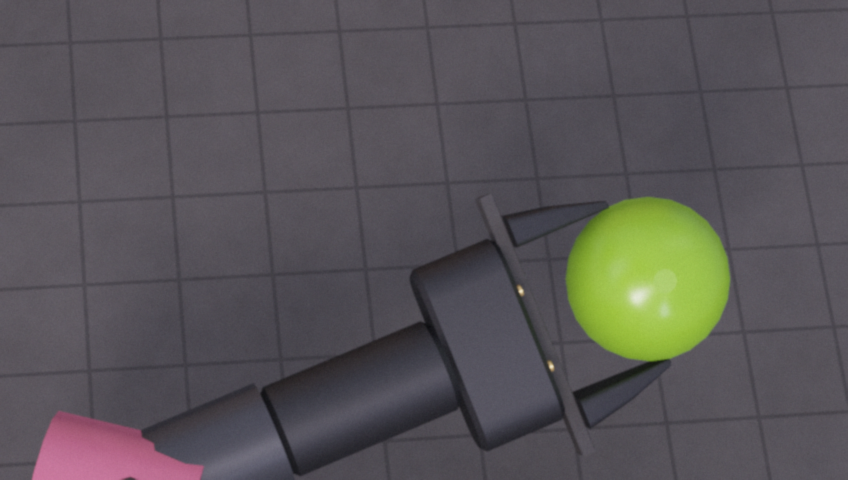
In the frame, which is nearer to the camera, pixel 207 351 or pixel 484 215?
pixel 484 215

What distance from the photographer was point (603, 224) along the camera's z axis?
1.121 metres

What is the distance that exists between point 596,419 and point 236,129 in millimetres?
283

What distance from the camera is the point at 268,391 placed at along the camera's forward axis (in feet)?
3.648

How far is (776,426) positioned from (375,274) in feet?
0.664

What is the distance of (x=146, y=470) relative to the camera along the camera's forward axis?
42.82 inches

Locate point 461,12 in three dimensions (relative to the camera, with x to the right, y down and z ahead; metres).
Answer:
(0.019, -0.114, 1.358)

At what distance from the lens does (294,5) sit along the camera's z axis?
4.431 ft

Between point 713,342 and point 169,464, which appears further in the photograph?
point 713,342

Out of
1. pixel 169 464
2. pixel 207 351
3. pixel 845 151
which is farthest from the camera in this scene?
pixel 845 151

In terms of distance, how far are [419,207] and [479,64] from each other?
3.45 inches

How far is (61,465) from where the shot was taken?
1.085 metres

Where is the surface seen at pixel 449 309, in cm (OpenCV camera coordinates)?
(1.1, 2.9, 111.5)

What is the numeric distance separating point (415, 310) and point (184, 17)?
7.65 inches

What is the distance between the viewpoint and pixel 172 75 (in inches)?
52.17

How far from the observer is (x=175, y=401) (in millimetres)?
1246

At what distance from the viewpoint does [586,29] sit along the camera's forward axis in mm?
1360

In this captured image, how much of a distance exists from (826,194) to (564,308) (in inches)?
5.85

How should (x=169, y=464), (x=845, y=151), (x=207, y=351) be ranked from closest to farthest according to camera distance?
1. (x=169, y=464)
2. (x=207, y=351)
3. (x=845, y=151)

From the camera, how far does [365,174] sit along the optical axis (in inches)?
51.58

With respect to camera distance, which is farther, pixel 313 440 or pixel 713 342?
pixel 713 342

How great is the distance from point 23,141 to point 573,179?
26.7cm

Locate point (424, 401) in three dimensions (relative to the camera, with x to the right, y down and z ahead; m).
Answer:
(0.000, 0.066, 1.112)
